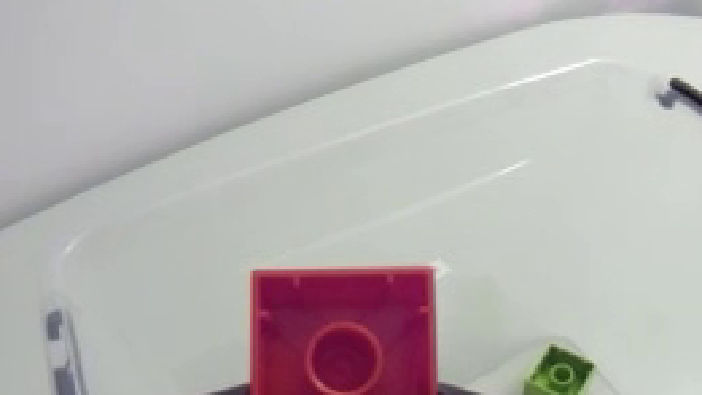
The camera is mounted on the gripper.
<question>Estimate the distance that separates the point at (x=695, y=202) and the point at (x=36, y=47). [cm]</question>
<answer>49.0 centimeters</answer>
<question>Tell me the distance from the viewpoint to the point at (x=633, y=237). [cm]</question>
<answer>42.9 centimeters</answer>
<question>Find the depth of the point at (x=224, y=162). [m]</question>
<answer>0.547 meters</answer>
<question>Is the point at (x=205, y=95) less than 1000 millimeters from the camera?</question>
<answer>yes</answer>
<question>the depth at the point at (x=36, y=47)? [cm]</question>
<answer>45.8 centimeters</answer>
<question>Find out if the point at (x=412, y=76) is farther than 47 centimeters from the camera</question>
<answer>yes</answer>
